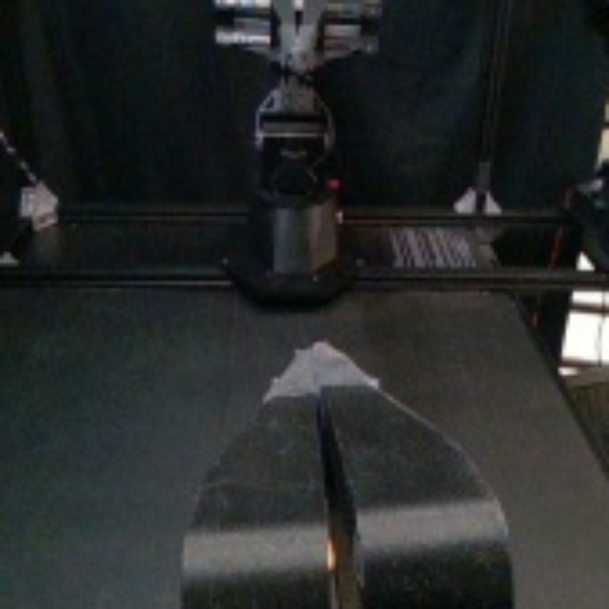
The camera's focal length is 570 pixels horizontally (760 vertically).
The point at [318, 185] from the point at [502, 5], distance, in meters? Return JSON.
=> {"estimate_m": 0.392}
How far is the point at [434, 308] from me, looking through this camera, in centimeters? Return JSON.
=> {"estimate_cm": 78.1}
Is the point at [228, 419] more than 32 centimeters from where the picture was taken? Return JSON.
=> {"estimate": true}
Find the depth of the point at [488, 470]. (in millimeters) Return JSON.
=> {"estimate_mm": 574}
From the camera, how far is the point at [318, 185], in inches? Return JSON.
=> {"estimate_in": 30.4}
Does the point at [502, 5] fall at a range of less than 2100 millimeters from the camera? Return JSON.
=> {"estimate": true}
